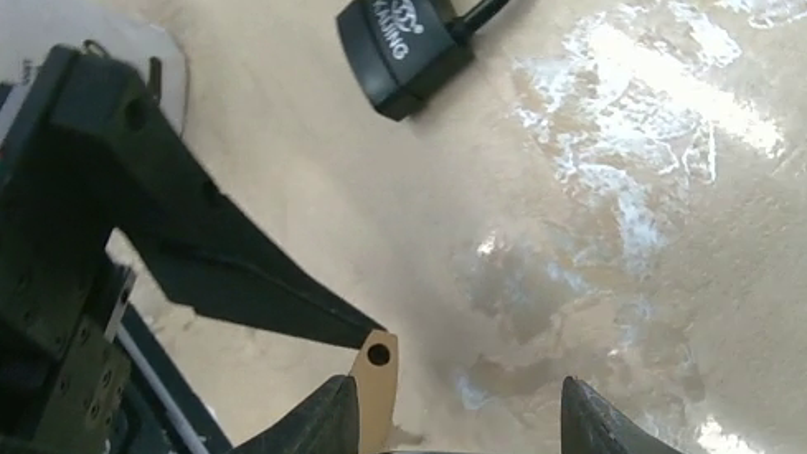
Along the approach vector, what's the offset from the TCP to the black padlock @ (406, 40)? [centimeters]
Roughly 18.5 cm.
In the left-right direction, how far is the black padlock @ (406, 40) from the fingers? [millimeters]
Best guess: 25 mm to the left.
